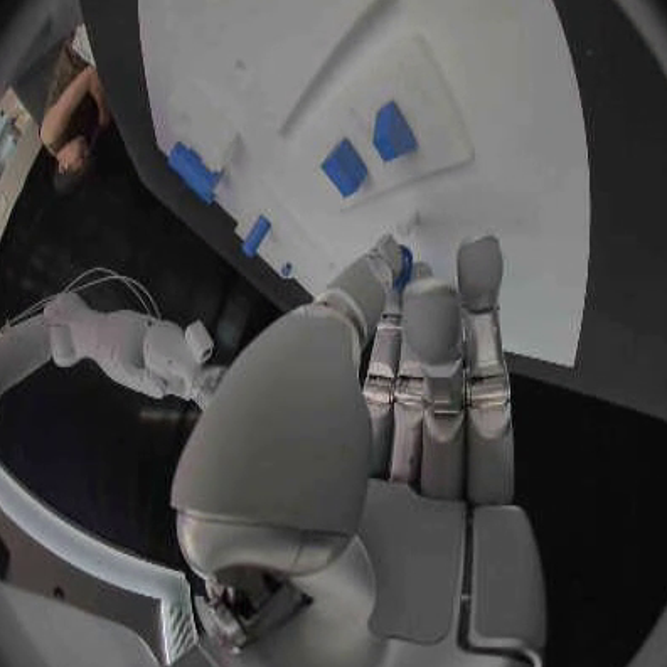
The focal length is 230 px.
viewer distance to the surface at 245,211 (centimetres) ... 27.2
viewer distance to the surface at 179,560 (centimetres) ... 109.9
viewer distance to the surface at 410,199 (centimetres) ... 13.1
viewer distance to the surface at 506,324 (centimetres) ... 16.0
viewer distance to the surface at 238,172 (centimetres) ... 21.0
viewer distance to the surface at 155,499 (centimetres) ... 102.8
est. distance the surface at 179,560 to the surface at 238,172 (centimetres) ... 195.8
